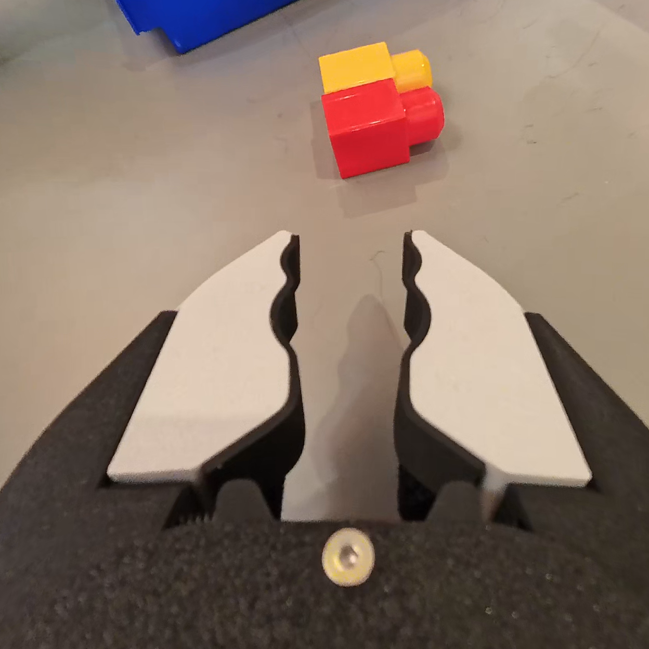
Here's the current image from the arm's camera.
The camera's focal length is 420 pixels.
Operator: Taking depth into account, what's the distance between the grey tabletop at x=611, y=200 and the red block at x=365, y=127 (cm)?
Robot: 11.9
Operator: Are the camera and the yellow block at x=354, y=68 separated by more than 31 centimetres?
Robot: no
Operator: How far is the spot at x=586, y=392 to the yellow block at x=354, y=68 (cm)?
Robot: 20.0
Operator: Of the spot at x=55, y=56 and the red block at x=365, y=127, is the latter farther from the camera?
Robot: no
